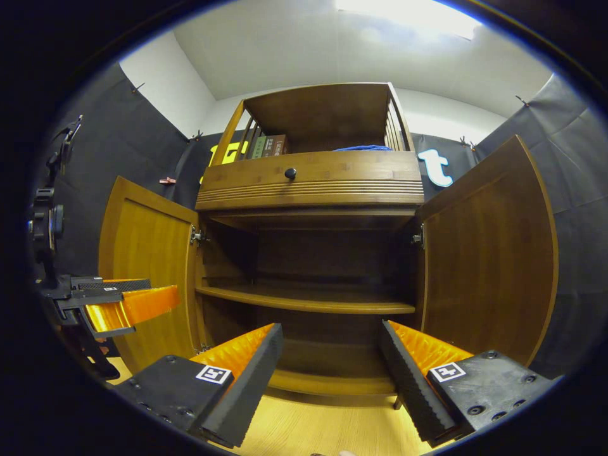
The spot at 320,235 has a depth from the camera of 76.6 cm.
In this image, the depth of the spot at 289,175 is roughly 42.9 cm.
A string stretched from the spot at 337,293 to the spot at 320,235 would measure 27.4 cm.
